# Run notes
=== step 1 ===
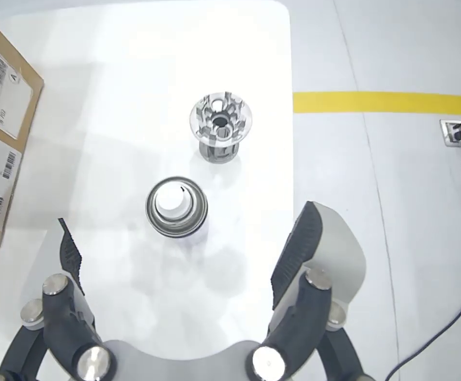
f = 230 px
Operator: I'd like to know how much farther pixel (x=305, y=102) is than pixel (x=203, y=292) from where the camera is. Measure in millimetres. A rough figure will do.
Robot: 789 mm.
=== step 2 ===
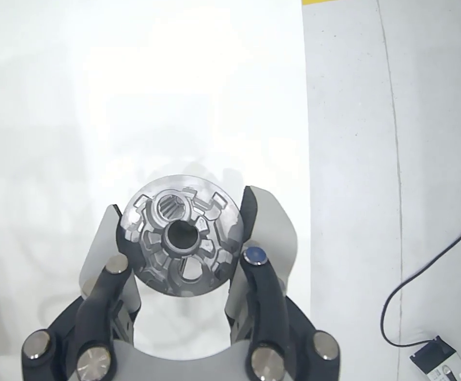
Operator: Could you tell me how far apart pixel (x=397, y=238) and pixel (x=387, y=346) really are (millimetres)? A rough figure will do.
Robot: 359 mm.
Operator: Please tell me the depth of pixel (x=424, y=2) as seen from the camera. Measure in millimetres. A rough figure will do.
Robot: 743 mm.
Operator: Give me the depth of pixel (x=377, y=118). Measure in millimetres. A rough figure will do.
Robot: 756 mm.
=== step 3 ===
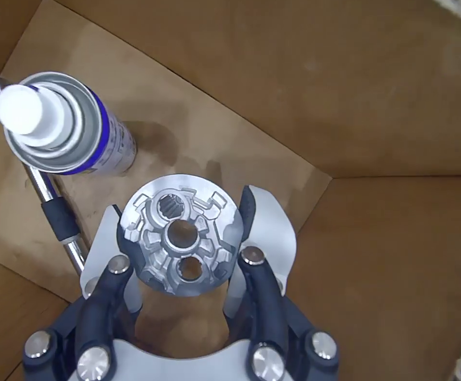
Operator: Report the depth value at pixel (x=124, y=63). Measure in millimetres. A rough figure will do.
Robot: 189 mm.
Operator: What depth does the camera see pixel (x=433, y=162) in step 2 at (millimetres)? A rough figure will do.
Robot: 777 mm.
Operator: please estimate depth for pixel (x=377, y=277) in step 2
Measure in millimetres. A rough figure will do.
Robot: 787 mm.
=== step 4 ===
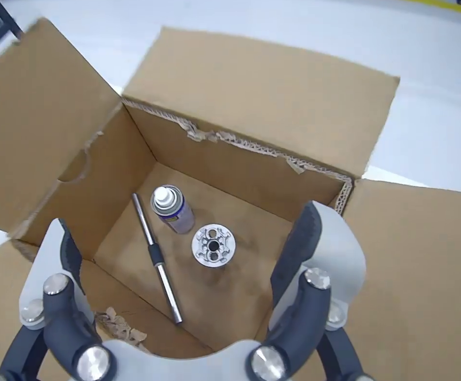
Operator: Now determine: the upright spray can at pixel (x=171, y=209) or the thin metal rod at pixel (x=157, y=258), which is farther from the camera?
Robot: The thin metal rod.
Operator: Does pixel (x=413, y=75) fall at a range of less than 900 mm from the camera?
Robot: No.
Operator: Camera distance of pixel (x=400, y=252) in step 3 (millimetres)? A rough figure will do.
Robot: 145 mm.
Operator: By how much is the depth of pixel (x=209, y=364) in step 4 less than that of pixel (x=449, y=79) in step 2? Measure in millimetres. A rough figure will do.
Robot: 704 mm.
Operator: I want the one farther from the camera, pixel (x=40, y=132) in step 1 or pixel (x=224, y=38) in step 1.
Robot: Pixel (x=224, y=38) in step 1.
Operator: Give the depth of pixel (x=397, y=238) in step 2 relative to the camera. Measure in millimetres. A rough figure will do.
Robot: 786 mm.
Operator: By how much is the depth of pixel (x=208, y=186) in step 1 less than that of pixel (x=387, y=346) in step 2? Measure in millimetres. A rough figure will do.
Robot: 540 mm.
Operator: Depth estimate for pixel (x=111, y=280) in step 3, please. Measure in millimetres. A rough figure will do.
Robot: 80 mm.
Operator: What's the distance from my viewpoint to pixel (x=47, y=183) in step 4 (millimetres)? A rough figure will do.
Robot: 256 mm.
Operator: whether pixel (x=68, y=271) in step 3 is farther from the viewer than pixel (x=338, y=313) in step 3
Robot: Yes.
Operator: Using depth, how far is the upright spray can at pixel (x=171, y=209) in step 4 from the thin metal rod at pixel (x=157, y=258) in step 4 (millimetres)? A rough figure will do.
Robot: 111 mm.
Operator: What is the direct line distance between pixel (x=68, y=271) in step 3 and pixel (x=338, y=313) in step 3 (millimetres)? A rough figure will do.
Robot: 212 mm.
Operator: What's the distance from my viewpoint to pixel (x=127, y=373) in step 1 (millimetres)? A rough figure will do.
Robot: 56 mm.
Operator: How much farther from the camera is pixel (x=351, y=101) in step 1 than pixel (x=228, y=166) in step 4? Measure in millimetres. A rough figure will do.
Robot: 716 mm.
